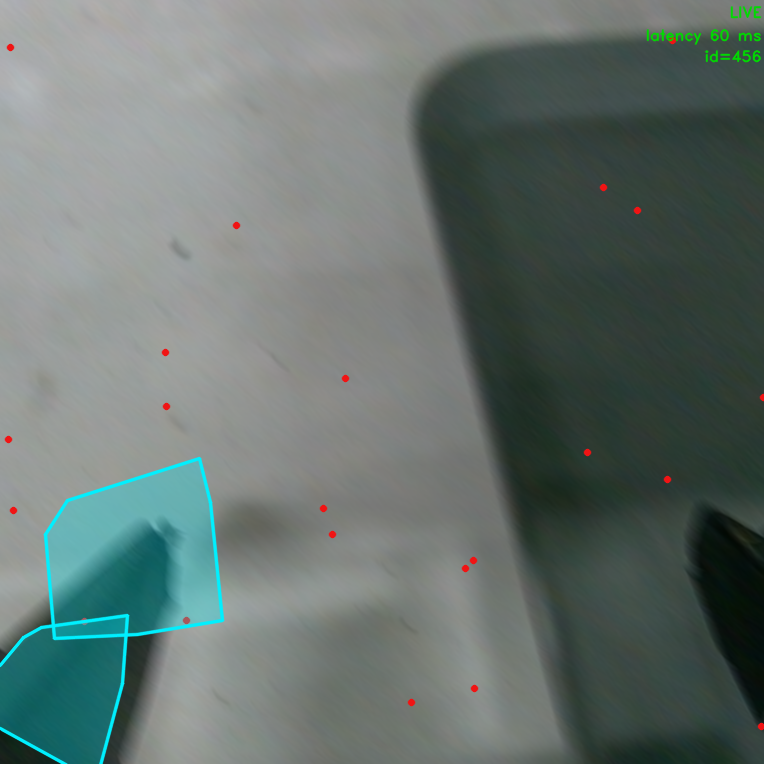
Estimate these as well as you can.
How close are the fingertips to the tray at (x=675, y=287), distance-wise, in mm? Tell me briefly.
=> I'd put it at 90 millimeters.
